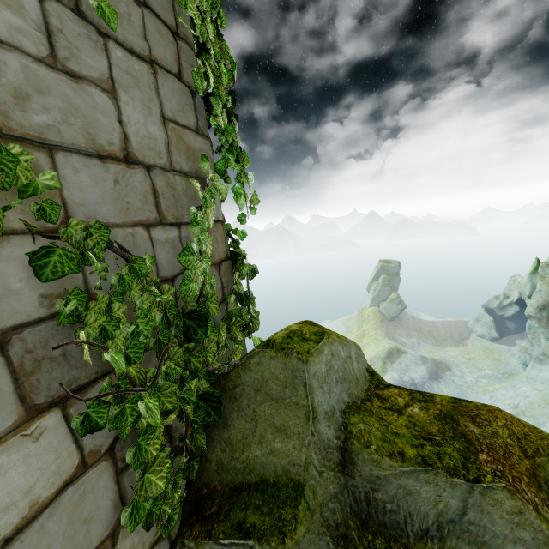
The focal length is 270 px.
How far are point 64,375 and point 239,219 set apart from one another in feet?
6.22

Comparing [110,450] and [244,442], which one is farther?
[244,442]

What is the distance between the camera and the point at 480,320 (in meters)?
73.1

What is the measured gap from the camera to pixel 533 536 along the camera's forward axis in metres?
1.18

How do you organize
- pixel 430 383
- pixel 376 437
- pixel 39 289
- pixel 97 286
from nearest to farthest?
pixel 39 289 → pixel 97 286 → pixel 376 437 → pixel 430 383

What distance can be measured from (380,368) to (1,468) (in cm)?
7212

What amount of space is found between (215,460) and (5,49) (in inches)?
89.3

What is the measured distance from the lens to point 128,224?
5.10ft

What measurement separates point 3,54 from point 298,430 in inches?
83.4

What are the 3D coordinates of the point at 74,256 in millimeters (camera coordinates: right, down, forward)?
(-902, -79, 1236)

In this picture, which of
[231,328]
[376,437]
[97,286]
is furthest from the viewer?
[231,328]

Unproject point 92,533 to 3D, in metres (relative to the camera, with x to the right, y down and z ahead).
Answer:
(-0.83, 1.18, 1.26)

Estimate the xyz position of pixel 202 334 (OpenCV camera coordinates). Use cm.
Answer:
(-46, 38, 174)

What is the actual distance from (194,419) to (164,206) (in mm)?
1379

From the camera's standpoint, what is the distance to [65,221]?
125 centimetres

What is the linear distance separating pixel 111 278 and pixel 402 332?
86985 millimetres

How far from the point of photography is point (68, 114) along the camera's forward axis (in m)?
1.28

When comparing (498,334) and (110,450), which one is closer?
(110,450)

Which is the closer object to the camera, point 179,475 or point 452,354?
point 179,475

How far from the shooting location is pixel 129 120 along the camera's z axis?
160cm

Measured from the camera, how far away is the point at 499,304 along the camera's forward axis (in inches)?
2810

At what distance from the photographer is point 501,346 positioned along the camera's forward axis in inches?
2694

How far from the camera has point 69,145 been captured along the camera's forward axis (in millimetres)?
1272
